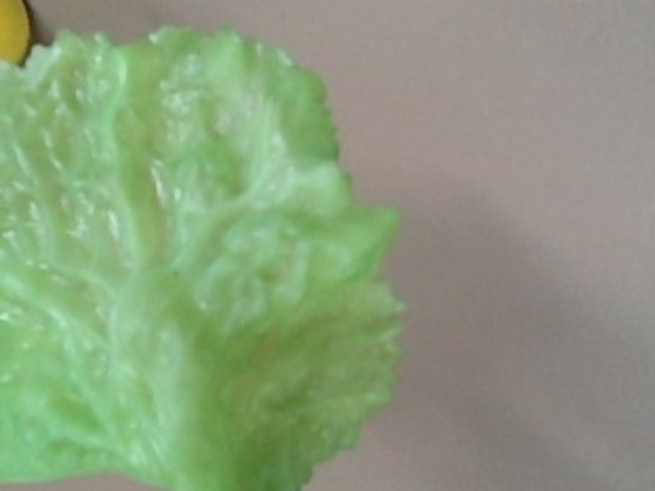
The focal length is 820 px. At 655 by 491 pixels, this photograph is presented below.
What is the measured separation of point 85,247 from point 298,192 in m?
0.041

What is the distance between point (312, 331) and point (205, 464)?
31 mm

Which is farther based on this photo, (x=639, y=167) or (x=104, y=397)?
(x=639, y=167)

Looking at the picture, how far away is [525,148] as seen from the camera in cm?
30.5

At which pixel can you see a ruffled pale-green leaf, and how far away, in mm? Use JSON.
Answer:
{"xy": [144, 293], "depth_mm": 144}

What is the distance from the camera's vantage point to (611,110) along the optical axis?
294 mm

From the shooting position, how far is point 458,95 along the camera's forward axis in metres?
0.304

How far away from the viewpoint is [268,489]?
14.2 cm

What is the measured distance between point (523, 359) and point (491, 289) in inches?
1.26

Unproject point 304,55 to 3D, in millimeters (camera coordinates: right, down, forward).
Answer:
(-9, -72, 313)

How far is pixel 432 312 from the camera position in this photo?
13.05 inches

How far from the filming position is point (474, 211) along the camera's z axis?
0.316 meters

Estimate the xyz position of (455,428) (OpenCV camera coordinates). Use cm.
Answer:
(5.4, 7.8, 34.4)

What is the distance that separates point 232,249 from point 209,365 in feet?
0.071

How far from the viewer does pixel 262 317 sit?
14.5 cm

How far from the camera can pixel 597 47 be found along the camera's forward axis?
289mm

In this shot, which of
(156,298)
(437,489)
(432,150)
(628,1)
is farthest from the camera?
(437,489)

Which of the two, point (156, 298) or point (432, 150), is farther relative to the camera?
point (432, 150)
